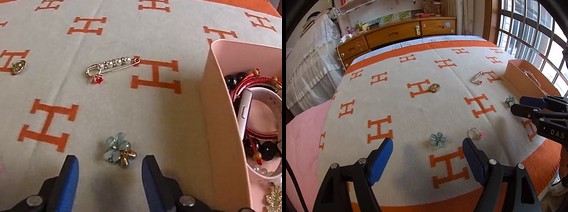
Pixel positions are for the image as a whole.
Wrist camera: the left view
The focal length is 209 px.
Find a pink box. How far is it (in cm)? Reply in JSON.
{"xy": [218, 110], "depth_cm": 12.7}
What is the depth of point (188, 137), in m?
0.15
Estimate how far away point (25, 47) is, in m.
0.24
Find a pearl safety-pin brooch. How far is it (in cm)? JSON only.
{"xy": [111, 68], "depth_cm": 20.4}
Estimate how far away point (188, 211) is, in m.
0.07
